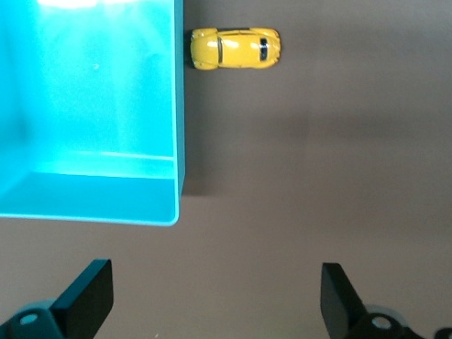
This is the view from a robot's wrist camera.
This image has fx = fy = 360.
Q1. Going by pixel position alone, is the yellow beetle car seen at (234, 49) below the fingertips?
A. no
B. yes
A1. A

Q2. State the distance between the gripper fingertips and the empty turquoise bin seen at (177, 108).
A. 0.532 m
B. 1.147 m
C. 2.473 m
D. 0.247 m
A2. D

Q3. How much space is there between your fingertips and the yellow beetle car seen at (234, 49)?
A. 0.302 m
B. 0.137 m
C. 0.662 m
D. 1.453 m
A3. A

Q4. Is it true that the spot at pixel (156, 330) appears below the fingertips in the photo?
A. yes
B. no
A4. A

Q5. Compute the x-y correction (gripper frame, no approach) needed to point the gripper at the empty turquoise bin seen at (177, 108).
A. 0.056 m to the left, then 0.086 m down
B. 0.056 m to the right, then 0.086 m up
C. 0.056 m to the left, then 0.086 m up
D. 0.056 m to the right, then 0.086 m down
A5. C

